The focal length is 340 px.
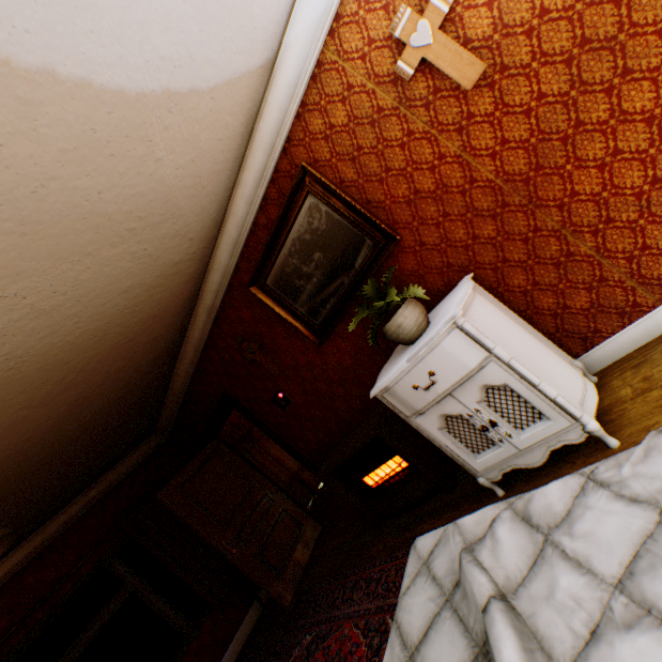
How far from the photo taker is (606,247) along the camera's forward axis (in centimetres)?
219

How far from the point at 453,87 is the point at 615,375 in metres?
2.19

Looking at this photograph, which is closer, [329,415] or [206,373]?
[329,415]

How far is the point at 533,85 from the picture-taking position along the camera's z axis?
1992mm

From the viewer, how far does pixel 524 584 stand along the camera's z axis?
0.77m

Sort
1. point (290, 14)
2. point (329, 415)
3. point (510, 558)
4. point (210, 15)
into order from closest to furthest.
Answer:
point (510, 558) → point (210, 15) → point (290, 14) → point (329, 415)

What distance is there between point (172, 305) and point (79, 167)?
1889 mm

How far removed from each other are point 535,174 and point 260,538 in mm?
5296

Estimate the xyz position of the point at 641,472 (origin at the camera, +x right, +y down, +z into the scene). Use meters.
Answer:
(0.66, 0.30, 0.72)

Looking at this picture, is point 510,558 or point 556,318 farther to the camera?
point 556,318

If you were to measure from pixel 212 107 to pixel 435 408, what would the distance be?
97.6 inches

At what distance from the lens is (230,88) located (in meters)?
2.24

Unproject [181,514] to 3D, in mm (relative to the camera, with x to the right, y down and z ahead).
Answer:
(-2004, 2459, 4543)

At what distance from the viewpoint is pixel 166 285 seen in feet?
10.4

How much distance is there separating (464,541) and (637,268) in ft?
7.18

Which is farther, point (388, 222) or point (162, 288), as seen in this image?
point (162, 288)

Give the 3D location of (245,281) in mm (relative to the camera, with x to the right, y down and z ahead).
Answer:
(-907, -520, 3623)

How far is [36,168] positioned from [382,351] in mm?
2686

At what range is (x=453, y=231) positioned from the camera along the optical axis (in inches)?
99.6

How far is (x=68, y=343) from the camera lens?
2.59 metres

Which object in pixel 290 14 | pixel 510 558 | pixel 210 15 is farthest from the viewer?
pixel 290 14

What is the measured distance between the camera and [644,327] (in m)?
2.29

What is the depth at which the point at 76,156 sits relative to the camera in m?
1.71
